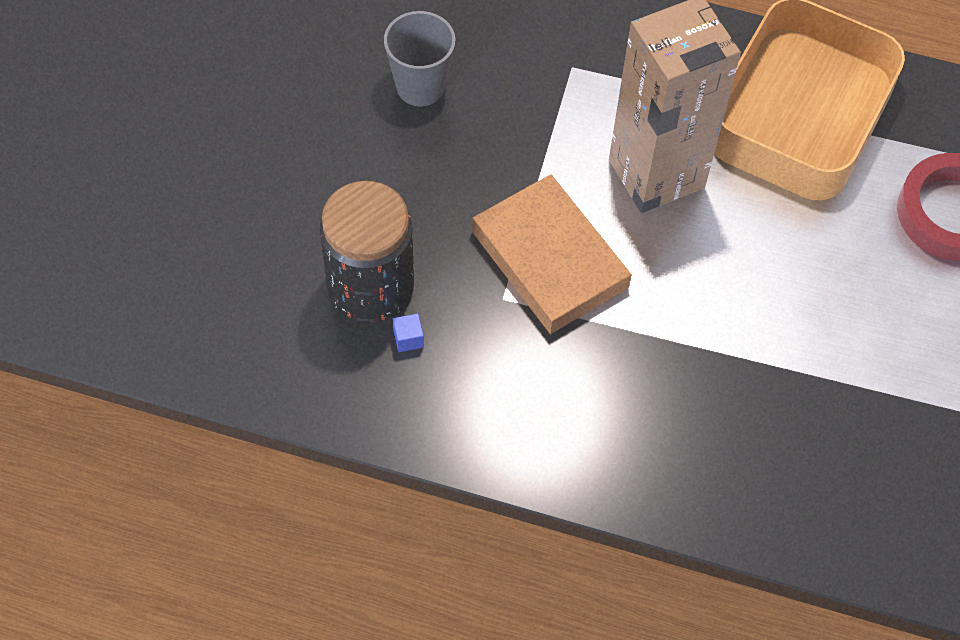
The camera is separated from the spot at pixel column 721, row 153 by 1.59 meters.
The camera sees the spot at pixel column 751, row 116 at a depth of 1.62 meters.
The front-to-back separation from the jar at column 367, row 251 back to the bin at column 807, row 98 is 0.23 meters.
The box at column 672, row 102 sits 1.41 meters from the camera.
